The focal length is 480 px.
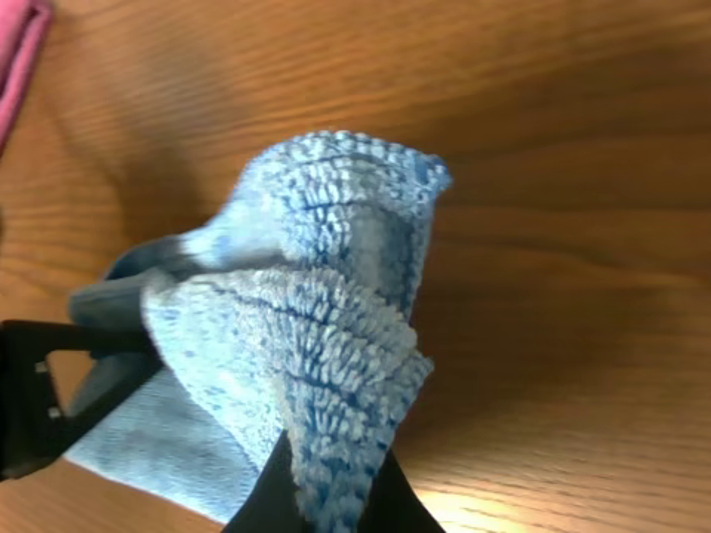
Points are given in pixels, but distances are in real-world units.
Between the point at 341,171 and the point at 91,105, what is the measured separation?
28.6cm

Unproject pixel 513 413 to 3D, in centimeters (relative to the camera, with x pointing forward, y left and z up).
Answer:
(17.3, -5.5, -5.2)

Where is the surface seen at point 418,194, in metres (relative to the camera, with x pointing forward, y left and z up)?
(0.125, -0.016, 0.018)

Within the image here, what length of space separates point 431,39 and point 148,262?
170 mm

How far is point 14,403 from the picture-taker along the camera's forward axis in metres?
0.190

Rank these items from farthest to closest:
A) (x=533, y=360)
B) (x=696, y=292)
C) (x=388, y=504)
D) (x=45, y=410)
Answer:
(x=45, y=410) > (x=533, y=360) > (x=696, y=292) > (x=388, y=504)

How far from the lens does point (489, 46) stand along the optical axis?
0.189 metres

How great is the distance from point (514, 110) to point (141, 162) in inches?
8.73

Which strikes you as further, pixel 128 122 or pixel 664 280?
pixel 128 122

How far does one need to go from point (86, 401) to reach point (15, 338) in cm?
4.4

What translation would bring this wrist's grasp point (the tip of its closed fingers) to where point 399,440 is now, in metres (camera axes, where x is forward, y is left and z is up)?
(0.098, -0.024, -0.035)

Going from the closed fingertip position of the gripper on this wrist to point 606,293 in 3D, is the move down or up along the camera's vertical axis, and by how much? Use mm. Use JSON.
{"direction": "up", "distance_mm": 25}

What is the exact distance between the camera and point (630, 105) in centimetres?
16.3

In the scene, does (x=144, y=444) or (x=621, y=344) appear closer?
(x=621, y=344)

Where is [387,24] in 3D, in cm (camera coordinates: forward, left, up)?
(21.3, -1.4, 10.7)

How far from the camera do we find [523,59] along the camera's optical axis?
0.182 metres

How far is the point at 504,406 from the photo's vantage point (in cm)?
17.5

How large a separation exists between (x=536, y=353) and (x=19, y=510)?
0.372m

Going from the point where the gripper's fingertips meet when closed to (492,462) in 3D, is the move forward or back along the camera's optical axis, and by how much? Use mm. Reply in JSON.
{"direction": "forward", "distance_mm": 80}

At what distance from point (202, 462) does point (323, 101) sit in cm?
17.4

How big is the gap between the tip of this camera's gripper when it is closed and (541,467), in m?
0.106

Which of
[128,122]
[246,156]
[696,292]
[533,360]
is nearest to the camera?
[696,292]

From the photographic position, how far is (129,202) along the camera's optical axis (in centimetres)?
29.4

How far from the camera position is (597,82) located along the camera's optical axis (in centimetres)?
16.9

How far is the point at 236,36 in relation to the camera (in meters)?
0.260

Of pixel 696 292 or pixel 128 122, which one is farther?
pixel 128 122

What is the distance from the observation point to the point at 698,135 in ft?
0.504
